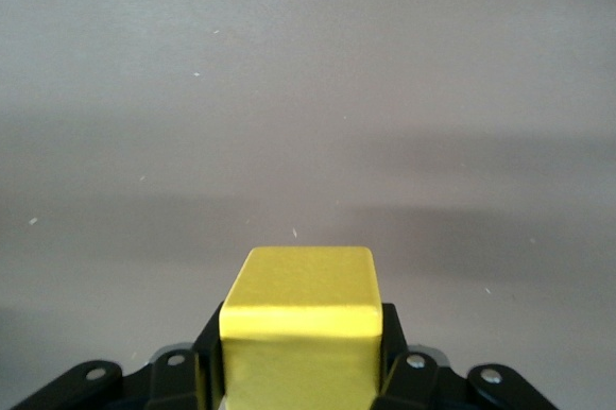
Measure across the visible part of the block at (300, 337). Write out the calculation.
Physical size: about 4.7 cm
Endpoints: (221, 337), (380, 337)
Apparent size = 380 - 221 = 159 px
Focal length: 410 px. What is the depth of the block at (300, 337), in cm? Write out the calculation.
Distance from the camera = focal length * physical size / apparent size = 410 * 4.7 / 159 = 12.1 cm
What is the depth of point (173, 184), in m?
0.324
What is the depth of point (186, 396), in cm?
9.4
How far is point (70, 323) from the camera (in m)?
0.362
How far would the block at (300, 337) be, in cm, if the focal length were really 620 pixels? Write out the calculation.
Distance from the camera = focal length * physical size / apparent size = 620 * 4.7 / 159 = 18.3 cm
